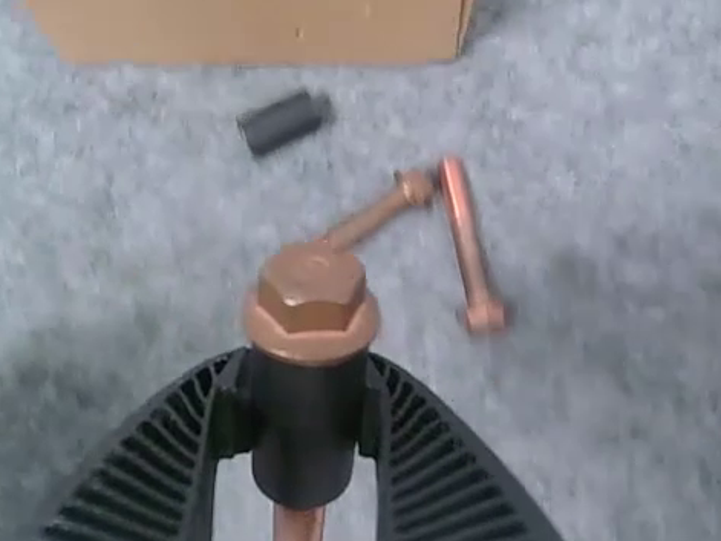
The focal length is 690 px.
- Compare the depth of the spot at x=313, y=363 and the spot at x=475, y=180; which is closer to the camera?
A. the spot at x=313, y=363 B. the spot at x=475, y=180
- A. the spot at x=313, y=363
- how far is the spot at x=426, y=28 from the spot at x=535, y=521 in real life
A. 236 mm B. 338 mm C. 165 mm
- A. 236 mm
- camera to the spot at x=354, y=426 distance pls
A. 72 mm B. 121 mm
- B. 121 mm
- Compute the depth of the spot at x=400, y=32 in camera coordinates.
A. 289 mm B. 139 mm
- A. 289 mm
